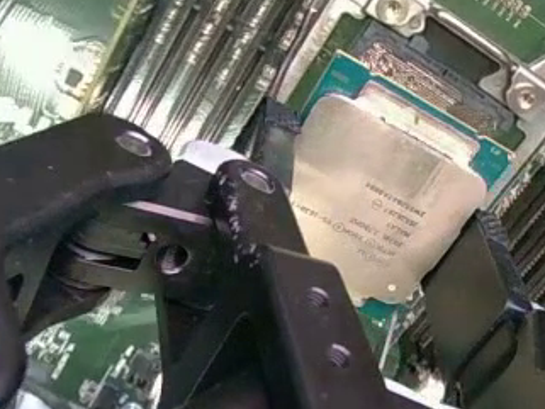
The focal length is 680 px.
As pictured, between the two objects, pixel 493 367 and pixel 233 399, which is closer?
pixel 233 399

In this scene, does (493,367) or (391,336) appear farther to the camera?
(391,336)

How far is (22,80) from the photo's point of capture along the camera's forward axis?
0.20 metres

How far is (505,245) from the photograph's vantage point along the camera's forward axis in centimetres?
14.3

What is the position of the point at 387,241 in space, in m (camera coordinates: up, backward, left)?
(-0.008, -0.151, -0.026)

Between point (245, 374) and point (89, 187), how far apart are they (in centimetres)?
3.5

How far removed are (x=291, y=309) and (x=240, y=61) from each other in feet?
0.40

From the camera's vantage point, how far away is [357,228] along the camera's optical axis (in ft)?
0.49

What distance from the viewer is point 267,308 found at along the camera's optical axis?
3.32 inches

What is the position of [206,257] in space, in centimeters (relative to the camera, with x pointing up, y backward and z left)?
(-0.9, -11.0, 1.1)

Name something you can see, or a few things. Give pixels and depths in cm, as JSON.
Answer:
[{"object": "cpu", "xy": [391, 207], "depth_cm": 14.7}]

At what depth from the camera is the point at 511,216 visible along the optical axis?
0.21 m

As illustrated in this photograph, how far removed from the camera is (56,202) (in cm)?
9.0

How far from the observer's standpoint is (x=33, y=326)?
0.10 m

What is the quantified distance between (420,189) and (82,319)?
0.14 meters

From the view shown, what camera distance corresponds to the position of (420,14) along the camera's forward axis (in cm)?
18.2

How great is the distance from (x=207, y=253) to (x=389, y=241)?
55 mm

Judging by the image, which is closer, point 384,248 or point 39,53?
point 384,248
